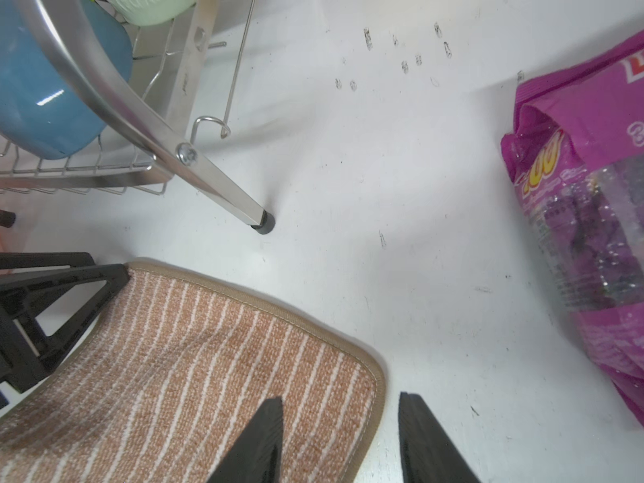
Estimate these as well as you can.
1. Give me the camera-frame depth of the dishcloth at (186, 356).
0.195m.
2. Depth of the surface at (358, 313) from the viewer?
0.174m from the camera.
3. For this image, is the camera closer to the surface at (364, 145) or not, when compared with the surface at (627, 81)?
nope
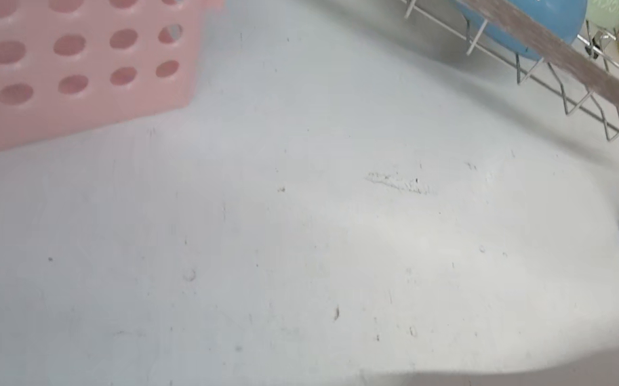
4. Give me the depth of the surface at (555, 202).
0.290m.
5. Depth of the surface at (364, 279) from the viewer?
0.208m from the camera.
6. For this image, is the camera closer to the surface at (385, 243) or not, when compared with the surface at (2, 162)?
nope
